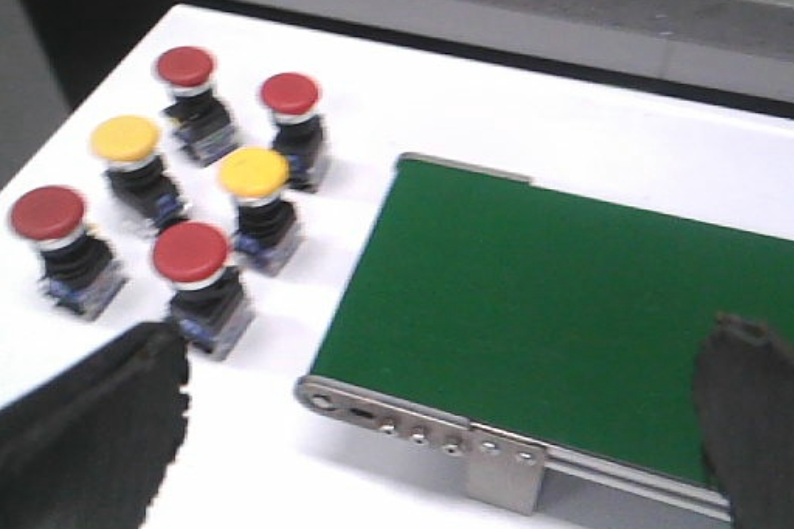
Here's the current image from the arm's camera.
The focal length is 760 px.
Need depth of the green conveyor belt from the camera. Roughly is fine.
37 cm
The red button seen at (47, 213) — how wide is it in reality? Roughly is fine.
4 cm
